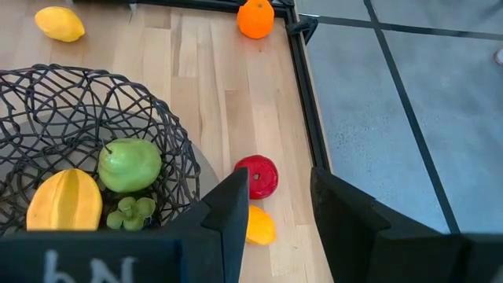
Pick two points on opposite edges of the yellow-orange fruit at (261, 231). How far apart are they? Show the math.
Real size ≈ 4.5 cm
Edge pixels: (260, 245), (264, 211)
Size in the image = sqrt((264 - 260)^2 + (245 - 211)^2) = 34 px
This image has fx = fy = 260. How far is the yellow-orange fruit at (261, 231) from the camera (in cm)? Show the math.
Distance = focal length * real size / size in the image = 260 * 4.5 / 34 = 34.4 cm
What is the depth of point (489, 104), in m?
1.837
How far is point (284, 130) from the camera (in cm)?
46.9
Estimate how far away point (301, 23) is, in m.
0.528
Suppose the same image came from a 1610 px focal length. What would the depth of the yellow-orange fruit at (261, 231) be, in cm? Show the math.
Distance = focal length * real size / size in the image = 1610 * 4.5 / 34 = 213.1 cm
